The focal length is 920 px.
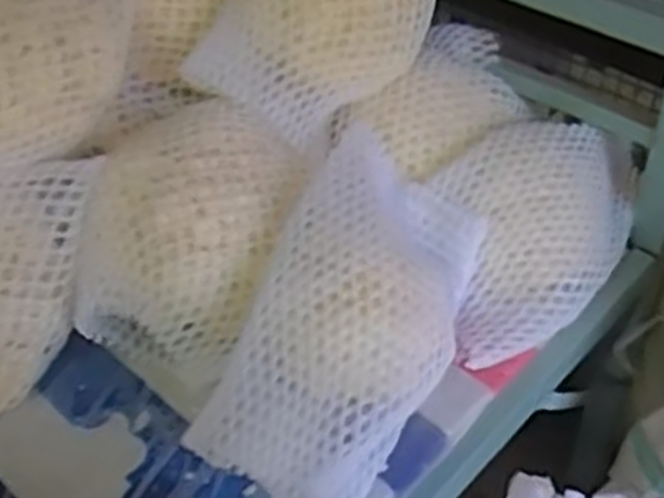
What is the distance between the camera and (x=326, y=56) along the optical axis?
0.72 meters

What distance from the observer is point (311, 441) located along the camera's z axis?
2.005 ft

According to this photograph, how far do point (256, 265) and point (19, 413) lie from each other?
0.667 ft

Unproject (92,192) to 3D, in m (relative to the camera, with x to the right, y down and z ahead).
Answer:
(-0.178, -0.043, 0.686)

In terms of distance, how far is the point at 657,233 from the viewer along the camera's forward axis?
78.5cm

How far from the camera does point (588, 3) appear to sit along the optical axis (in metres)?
0.75

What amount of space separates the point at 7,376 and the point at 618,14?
54.3 cm

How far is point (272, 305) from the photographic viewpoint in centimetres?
63.4

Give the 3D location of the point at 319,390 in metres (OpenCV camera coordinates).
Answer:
(-0.008, 0.093, 0.620)

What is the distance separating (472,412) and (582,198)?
7.69 inches

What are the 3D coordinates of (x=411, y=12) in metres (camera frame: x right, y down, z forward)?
(0.065, -0.192, 0.737)

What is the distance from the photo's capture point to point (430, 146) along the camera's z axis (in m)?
0.76

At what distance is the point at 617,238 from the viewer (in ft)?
2.55

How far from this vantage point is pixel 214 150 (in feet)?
2.30

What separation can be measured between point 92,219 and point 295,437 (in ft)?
0.73

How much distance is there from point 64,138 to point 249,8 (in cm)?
17.5

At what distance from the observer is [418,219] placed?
2.374ft

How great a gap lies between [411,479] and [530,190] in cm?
24.1
